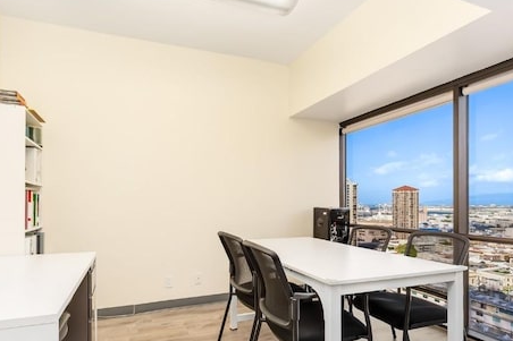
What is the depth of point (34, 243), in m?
2.719
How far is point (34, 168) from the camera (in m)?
2.766
